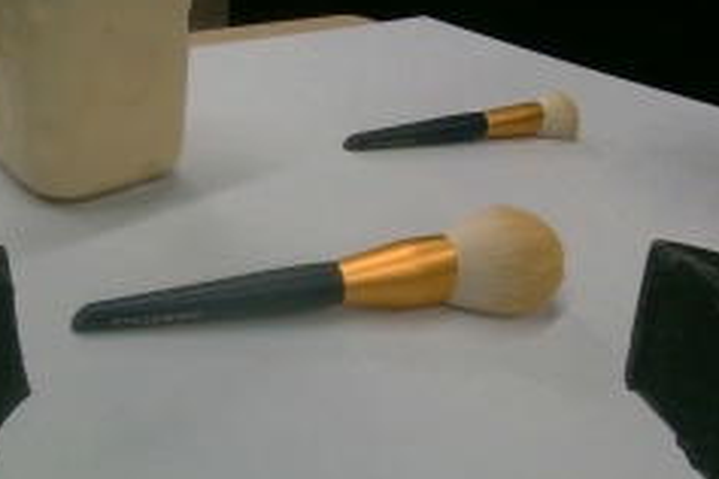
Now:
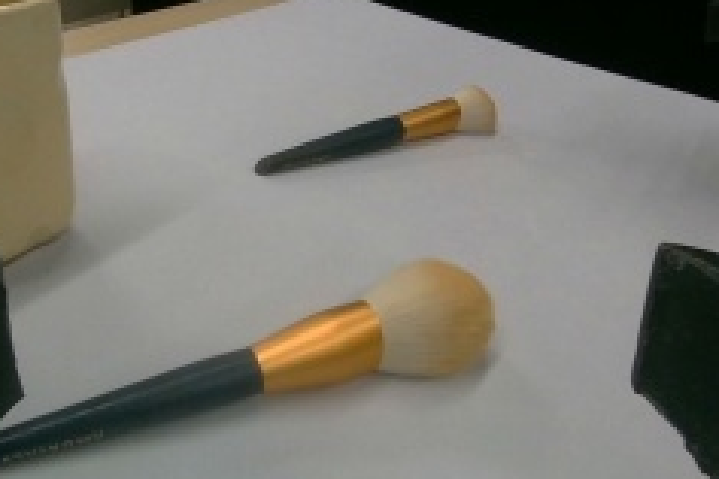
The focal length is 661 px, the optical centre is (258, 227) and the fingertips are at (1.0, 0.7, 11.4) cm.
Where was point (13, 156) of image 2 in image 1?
[140, 89]
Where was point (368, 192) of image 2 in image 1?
[449, 172]
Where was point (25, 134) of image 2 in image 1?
[152, 71]
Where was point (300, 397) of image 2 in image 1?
[376, 314]
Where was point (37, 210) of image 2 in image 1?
[154, 145]
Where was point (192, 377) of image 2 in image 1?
[282, 278]
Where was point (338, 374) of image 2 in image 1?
[413, 298]
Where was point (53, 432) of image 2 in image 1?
[157, 305]
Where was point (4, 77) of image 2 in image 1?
[142, 15]
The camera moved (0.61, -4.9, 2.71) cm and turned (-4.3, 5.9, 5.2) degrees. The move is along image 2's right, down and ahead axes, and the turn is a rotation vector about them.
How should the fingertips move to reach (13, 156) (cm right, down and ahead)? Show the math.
Match in image 1: (140, 89)
Lens distortion: small
Without the rotation = (140, 89) rotated by (4.3, -5.9, -5.2) degrees = (50, 47)
Shift in y = 47 − 156 = -109 px
Pixels from centre = 47 − 227 = -180 px
Depth = (focal length × move down − pixels from centre × move ahead) / shift = (661 × (-4.9) − (-180) × 2.71) / (-109) = (-3238.9 − (-487.8)) / (-109) = -2751.1 / (-109) = 25.2 cm
Right of the camera = (x − centre x) × depth / focal length = (13 − 258) × 25.2 / 661 = -9.3 cm
Down from the camera = (y − centre y) × depth / focal length = (156 − 227) × 25.2 / 661 = -2.7 cm
Offset = (right, down, depth) − fingertips = (-9.3, -2.7, 25.2) − (1.0, 0.7, 11.4) = (-10.3, -3.4, 13.8) cm
Is that point where the fingertips would close? no
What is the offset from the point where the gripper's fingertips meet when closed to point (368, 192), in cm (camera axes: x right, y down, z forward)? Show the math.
Match in image 1: (449, 172)
Lens distortion: small
Without the rotation = (449, 172) rotated by (4.3, -5.9, -5.2) degrees = (371, 110)
Shift in y = 110 − 192 = -82 px
Pixels from centre = 110 − 227 = -117 px
Depth = (focal length × move down − pixels from centre × move ahead) / shift = (661 × (-4.9) − (-117) × 2.71) / (-82) = (-3238.9 − (-317.07)) / (-82) = -2921.83 / (-82) = 35.6 cm
Right of the camera = (x − centre x) × depth / focal length = (368 − 258) × 35.6 / 661 = 5.9 cm
Down from the camera = (y − centre y) × depth / focal length = (192 − 227) × 35.6 / 661 = -1.9 cm
Offset = (right, down, depth) − fingertips = (5.9, -1.9, 35.6) − (1.0, 0.7, 11.4) = (4.9, -2.6, 24.2) cm
Is that point where the fingertips would close? no
